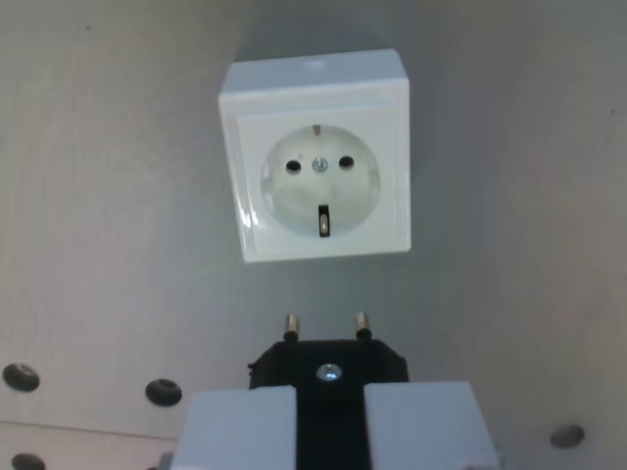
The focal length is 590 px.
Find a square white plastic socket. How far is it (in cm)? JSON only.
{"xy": [316, 126], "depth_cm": 19.1}
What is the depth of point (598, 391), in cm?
30.4
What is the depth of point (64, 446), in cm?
31.9
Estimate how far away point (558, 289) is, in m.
0.277
